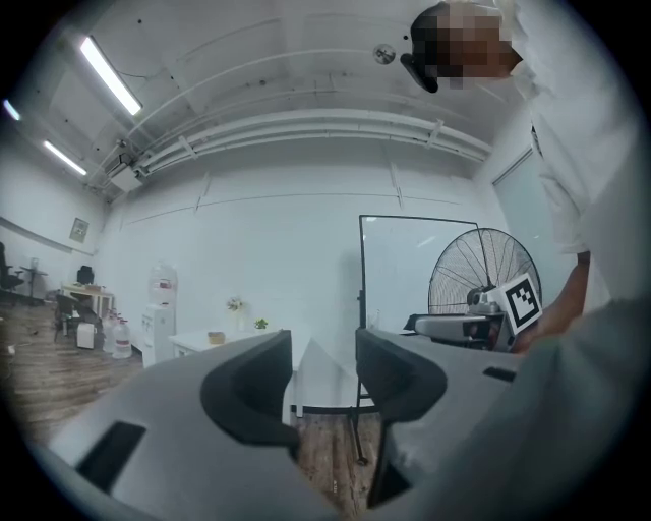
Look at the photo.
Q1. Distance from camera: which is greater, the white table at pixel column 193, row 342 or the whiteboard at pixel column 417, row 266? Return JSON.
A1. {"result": "whiteboard"}

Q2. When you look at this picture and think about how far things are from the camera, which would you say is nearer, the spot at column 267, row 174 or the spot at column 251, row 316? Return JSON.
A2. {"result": "spot at column 251, row 316"}

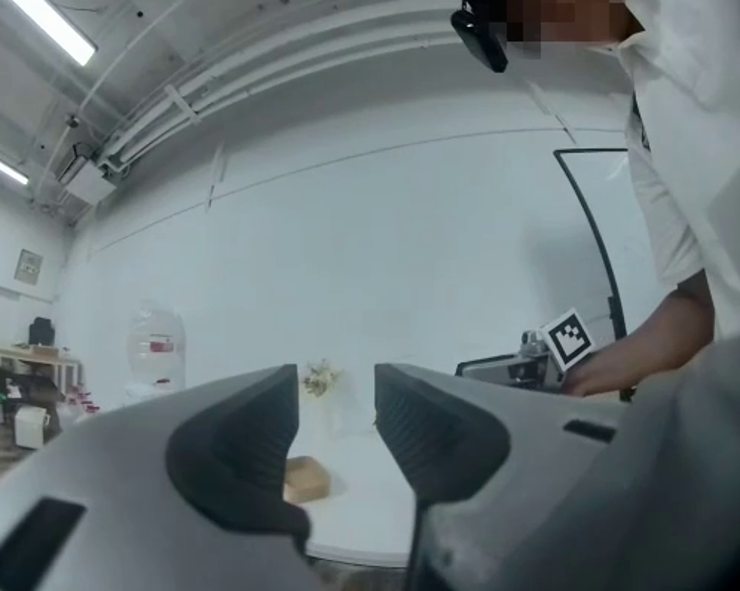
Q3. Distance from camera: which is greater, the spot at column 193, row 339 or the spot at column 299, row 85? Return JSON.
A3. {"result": "spot at column 299, row 85"}

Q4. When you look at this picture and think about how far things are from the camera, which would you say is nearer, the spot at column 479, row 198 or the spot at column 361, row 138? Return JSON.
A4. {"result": "spot at column 479, row 198"}

